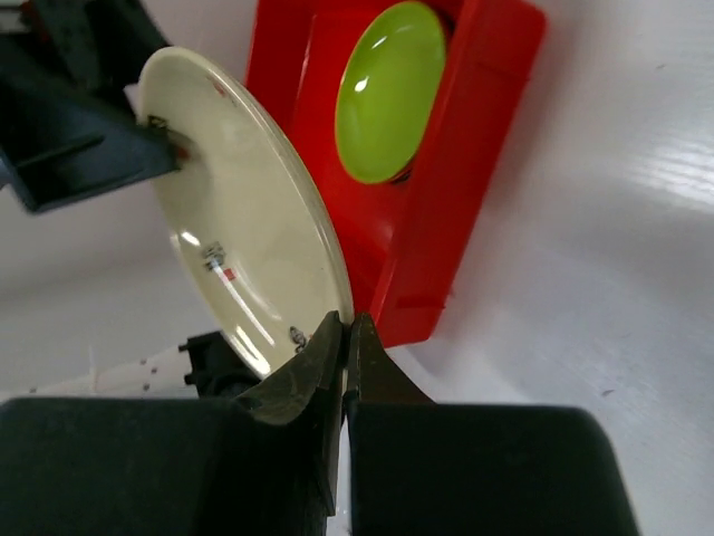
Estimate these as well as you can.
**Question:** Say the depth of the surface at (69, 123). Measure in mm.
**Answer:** 199

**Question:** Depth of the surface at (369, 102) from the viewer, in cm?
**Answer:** 41

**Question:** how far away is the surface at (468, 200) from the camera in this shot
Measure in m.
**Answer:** 0.32

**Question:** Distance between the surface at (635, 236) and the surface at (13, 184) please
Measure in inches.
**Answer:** 12

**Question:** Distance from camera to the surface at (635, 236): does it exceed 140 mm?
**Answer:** Yes.

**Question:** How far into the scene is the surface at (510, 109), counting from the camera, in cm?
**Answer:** 30

